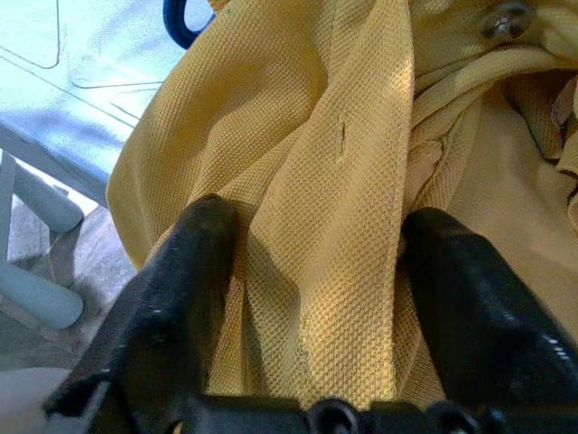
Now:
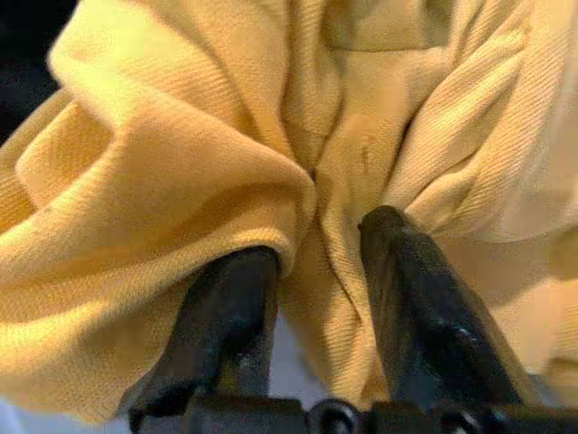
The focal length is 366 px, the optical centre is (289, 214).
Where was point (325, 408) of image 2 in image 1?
on the gripper
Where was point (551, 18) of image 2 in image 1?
out of view
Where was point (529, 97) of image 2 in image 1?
out of view
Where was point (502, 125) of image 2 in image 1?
out of view
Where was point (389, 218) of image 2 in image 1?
on the gripper
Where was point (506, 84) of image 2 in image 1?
out of view
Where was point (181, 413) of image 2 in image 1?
on the gripper
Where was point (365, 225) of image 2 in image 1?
on the gripper
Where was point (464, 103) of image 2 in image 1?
out of view
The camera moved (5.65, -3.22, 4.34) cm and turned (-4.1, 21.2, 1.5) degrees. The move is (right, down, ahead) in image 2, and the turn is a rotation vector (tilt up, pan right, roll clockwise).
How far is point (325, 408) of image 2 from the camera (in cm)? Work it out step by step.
Match in image 1: it moves with the camera, so can't triangulate
Depth ≈ 6.2 cm
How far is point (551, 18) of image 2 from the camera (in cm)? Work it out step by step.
Match in image 1: out of view, so can't triangulate
Depth ≈ 7.7 cm
